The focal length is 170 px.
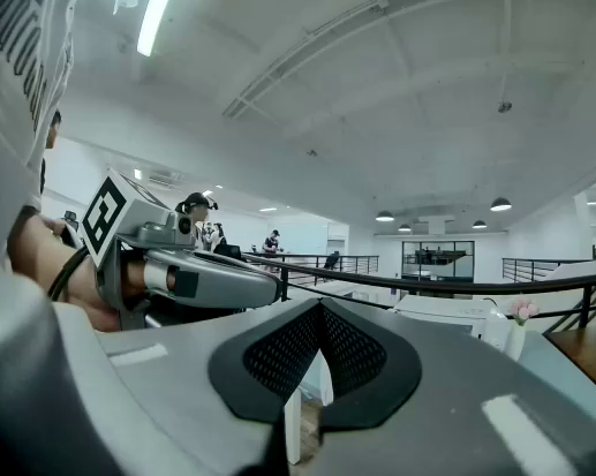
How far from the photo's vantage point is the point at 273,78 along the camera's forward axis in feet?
5.859

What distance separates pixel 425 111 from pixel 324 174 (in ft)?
9.393

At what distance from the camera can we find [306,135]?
3375mm

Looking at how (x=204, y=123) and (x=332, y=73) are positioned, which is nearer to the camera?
(x=332, y=73)

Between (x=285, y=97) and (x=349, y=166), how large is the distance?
8.681 ft

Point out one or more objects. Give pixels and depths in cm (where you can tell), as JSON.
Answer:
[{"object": "blue table", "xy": [559, 383]}, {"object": "vase", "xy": [515, 335]}, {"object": "black railing", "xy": [474, 285]}, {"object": "white microwave", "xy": [444, 309], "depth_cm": 53.1}]

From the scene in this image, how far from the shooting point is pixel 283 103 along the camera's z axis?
2533 mm

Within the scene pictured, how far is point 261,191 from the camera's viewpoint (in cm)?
357.7

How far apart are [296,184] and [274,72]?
8.252 ft

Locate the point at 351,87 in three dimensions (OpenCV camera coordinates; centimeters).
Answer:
(74.1, -226.6, 196.1)

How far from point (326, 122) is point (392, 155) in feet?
6.125

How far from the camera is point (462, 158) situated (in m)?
2.770

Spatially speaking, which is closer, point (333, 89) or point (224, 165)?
point (333, 89)

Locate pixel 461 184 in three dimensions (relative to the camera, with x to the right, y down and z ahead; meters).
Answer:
(4.974, -1.500, 3.778)

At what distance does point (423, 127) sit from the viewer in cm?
239.3

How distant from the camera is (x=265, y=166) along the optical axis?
344.1cm

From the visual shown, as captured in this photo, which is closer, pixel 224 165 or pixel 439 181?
pixel 224 165

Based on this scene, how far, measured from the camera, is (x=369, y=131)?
294.4 centimetres
